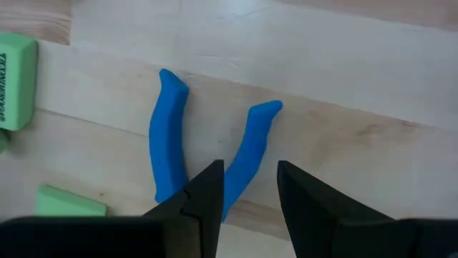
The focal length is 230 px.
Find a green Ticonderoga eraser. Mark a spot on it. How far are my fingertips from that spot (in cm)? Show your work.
Where the fingertips would meet: at (251, 169), depth ~ 10.9 cm
Green Ticonderoga eraser: at (18, 46), depth ~ 13.5 cm
Ahead = object depth - fingertip depth = 13.5 - 10.9 = 2.6 cm
Right of the fingertips ~ -13.3 cm
Down from the fingertips ~ -6.7 cm
Total distance = sqrt(ahead**2 + right**2 + down**2) = sqrt(2.6**2 + (-13.3)**2 + (-6.7)**2) = 15.1 cm
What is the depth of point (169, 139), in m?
0.121
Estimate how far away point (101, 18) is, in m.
0.131
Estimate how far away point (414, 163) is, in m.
0.116
